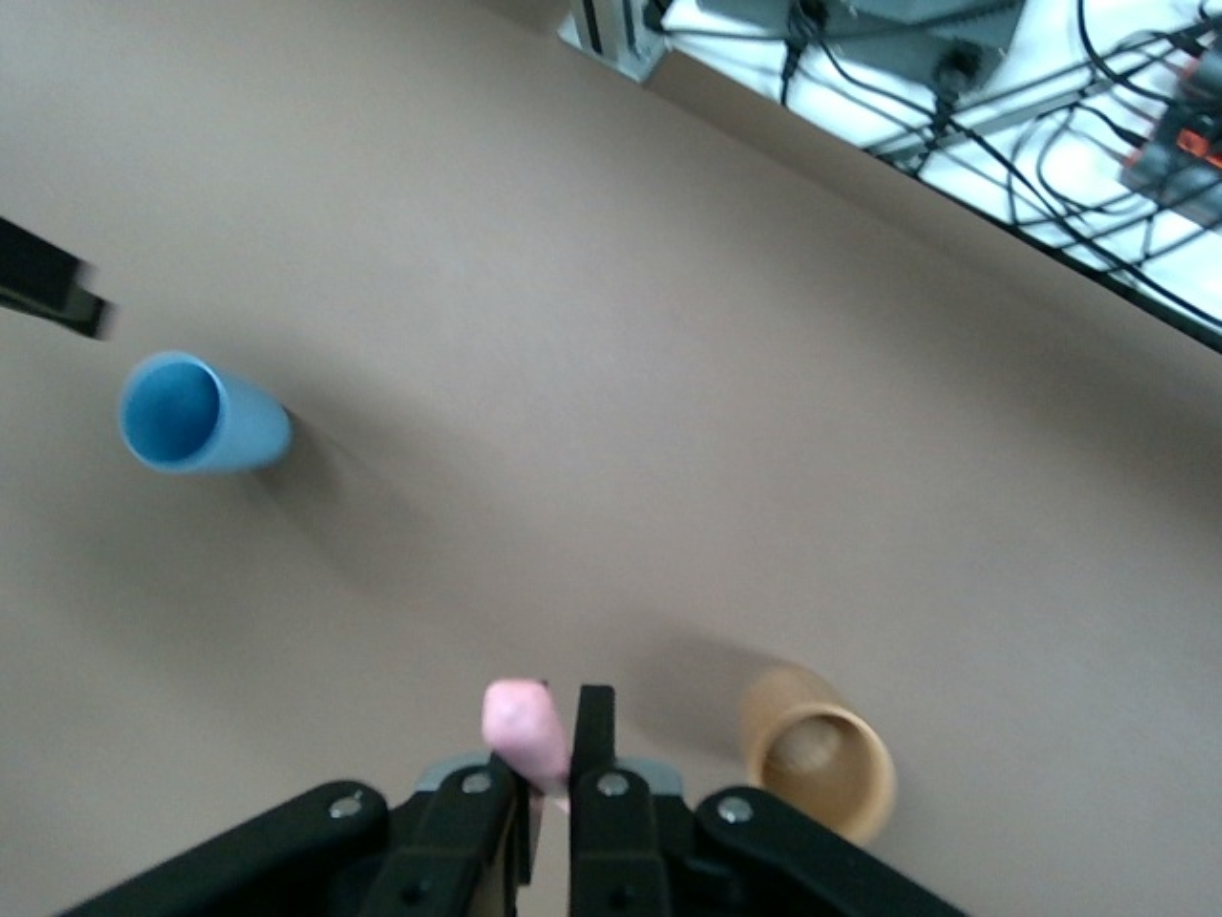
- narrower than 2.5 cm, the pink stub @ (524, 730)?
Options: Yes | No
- Yes
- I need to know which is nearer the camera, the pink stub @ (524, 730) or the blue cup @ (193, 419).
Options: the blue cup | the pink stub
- the pink stub
